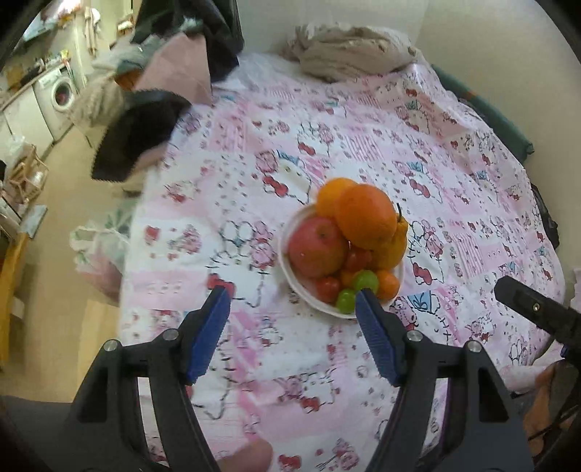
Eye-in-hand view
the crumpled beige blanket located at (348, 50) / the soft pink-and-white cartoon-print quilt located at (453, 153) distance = 55.7 cm
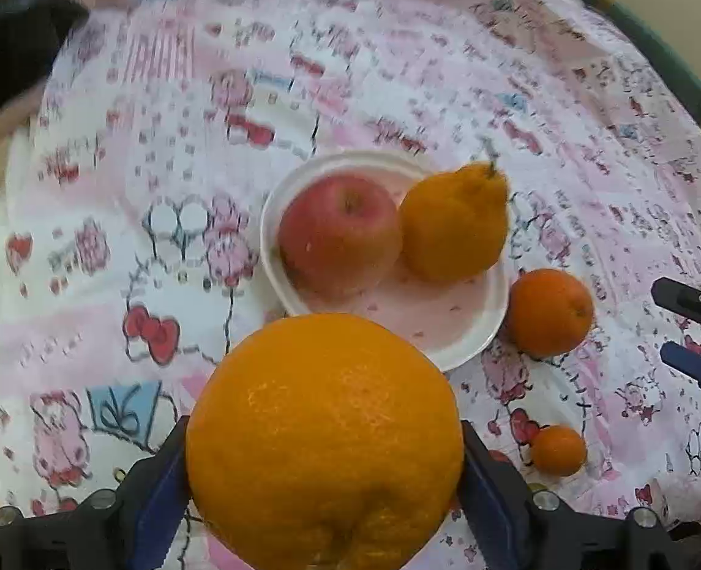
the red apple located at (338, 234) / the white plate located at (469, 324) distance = 12.7 cm
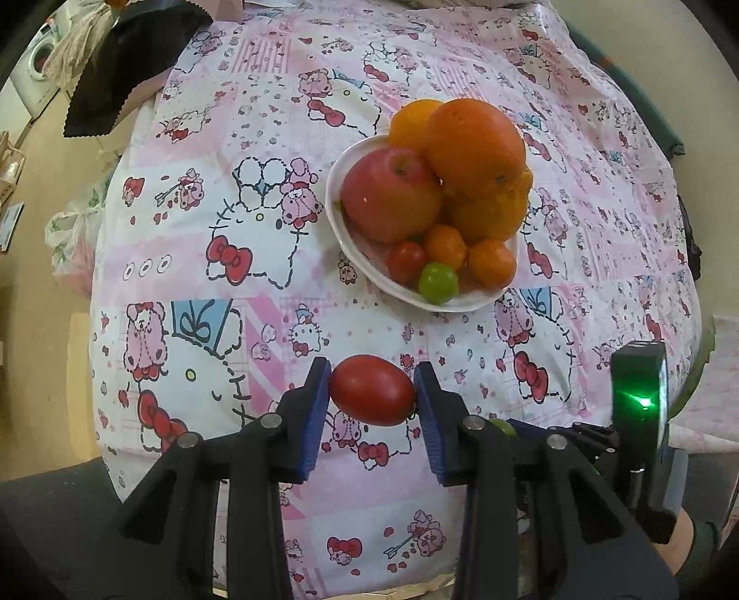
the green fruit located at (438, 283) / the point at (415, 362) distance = 6.7 cm
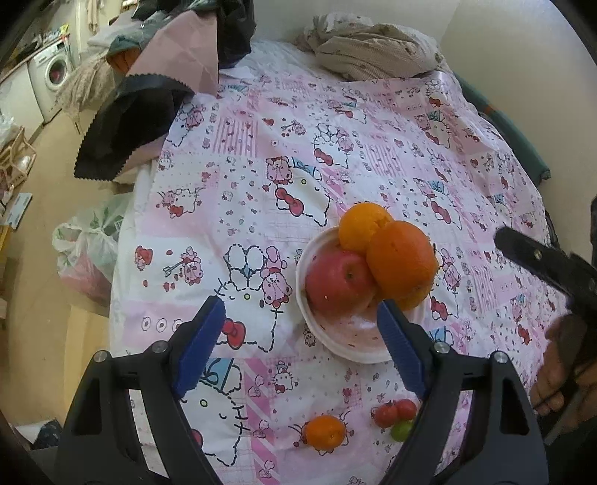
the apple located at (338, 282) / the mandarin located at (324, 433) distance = 16.8 cm
